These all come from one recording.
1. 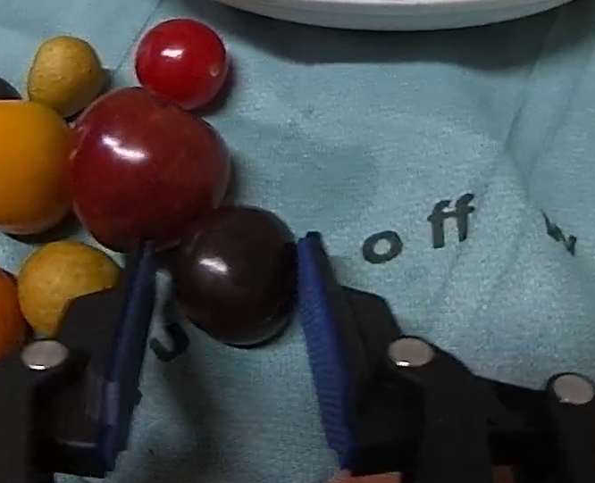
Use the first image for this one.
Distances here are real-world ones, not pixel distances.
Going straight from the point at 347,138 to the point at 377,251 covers 3.6 cm.
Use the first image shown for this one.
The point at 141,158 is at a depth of 12.0 cm.
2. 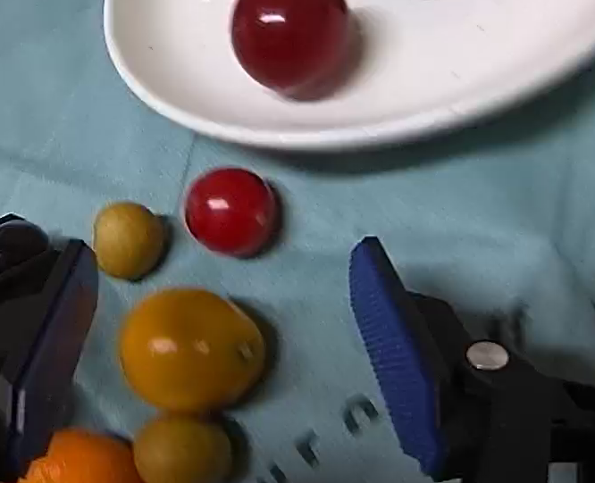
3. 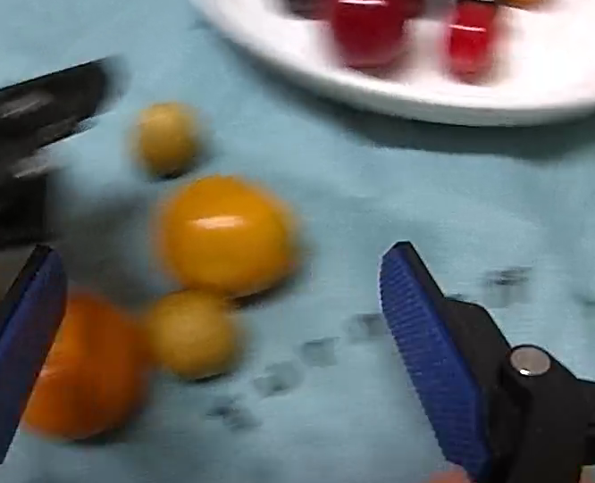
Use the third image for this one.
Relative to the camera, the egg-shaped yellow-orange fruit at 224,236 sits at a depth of 15.3 cm.
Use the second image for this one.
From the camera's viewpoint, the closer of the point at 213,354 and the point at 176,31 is the point at 213,354.
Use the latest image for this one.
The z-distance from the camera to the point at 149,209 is 19.3 cm.
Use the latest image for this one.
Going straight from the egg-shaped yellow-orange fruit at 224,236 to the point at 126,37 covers 15.4 cm.
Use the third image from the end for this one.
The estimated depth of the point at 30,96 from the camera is 16.2 cm.
